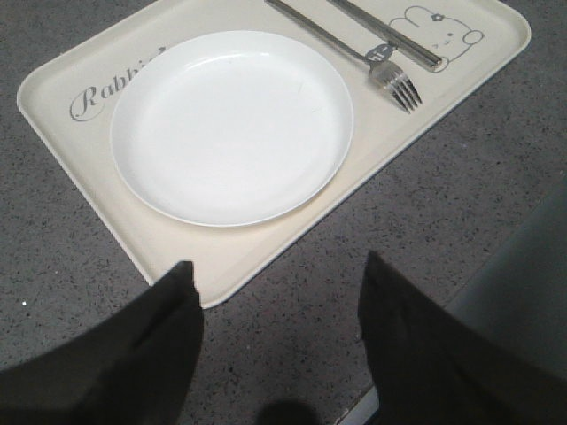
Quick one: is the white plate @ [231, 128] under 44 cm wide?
Yes.
